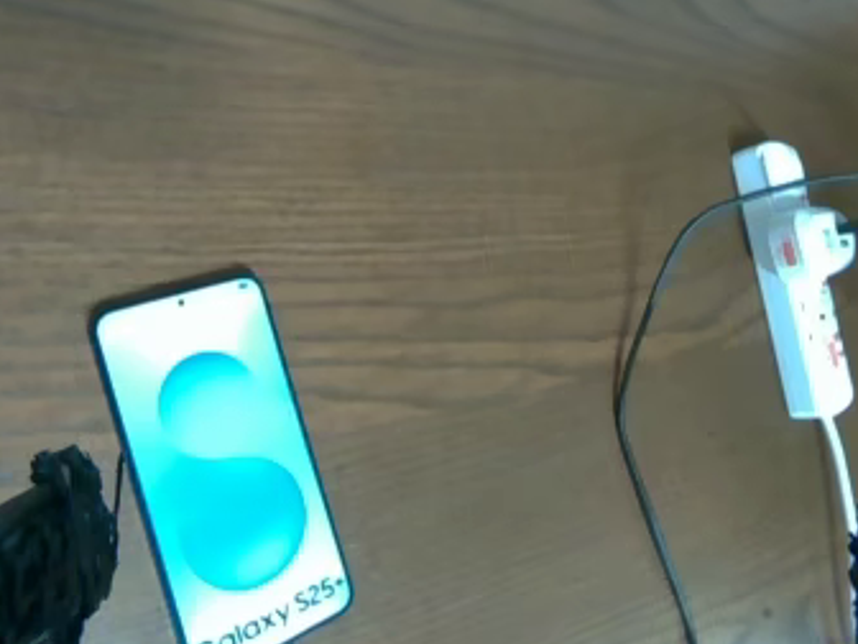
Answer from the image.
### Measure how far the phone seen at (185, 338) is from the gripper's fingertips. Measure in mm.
That's about 287 millimetres.

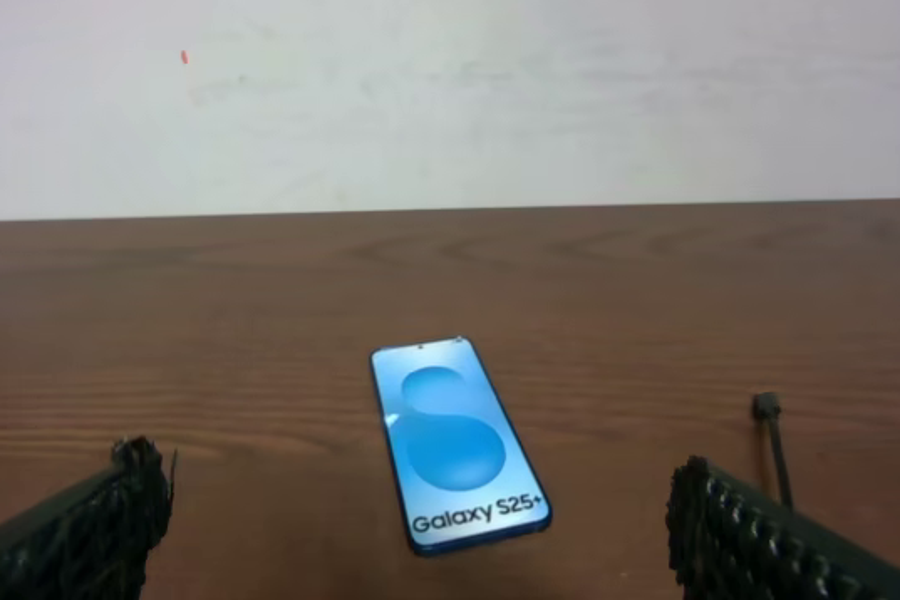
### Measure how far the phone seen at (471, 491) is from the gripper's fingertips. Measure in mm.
That's about 205 millimetres.

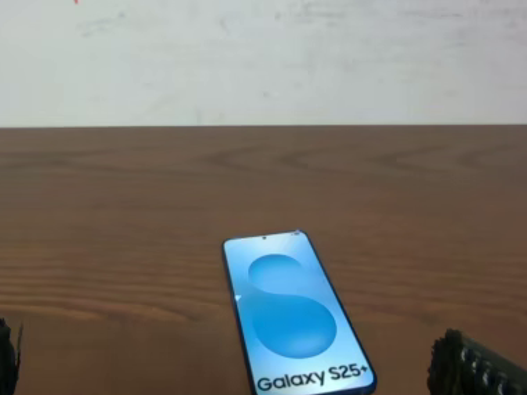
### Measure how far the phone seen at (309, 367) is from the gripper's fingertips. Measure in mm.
That's about 200 millimetres.

